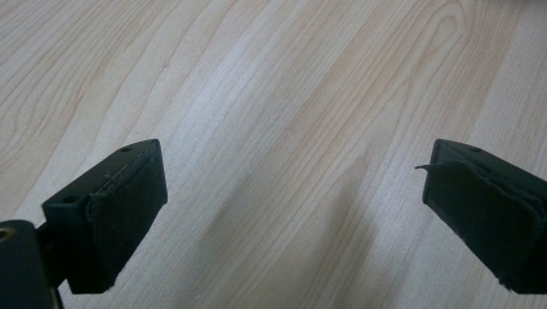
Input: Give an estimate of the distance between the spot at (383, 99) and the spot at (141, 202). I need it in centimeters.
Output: 12.2 centimeters
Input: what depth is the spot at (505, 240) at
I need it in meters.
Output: 0.063 meters
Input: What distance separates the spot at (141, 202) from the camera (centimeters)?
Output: 7.8 centimeters
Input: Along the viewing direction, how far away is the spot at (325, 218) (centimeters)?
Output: 12.4 centimeters
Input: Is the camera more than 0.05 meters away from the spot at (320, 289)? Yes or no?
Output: yes
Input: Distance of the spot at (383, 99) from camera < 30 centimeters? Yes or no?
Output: yes
